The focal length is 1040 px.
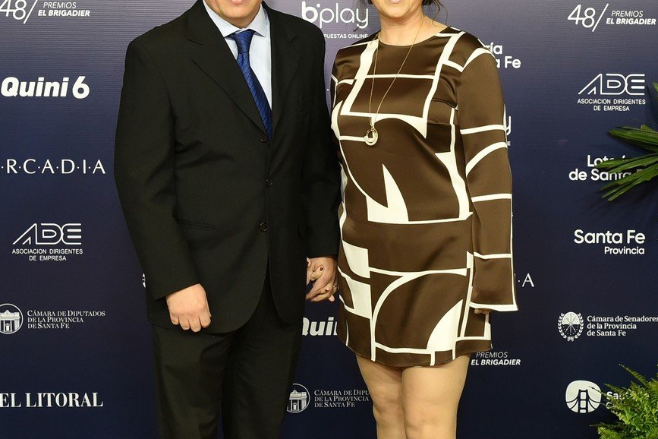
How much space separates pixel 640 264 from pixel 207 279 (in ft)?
7.50

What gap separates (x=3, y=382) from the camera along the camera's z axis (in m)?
4.14

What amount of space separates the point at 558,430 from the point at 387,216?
6.81ft

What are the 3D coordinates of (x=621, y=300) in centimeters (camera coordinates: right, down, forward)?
(119, 33, 424)

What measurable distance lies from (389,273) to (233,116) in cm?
54

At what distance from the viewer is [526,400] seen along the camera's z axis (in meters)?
4.24

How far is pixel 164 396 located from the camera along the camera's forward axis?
2.63 metres

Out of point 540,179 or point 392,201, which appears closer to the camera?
point 392,201

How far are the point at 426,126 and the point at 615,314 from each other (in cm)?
210

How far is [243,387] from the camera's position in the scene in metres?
2.76

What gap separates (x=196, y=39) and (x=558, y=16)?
2.05 metres

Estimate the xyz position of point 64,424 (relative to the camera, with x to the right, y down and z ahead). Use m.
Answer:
(-1.08, 0.83, 4.17)

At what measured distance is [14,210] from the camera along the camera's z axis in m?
4.11

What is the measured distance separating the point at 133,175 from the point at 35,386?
1978 mm

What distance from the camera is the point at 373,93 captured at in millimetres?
2540

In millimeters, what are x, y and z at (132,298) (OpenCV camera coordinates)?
(-795, 321, 4169)

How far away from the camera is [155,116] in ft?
8.21

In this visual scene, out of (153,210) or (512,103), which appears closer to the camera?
(153,210)

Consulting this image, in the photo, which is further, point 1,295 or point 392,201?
point 1,295

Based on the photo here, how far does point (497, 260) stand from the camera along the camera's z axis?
247 cm

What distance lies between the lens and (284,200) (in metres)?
2.64
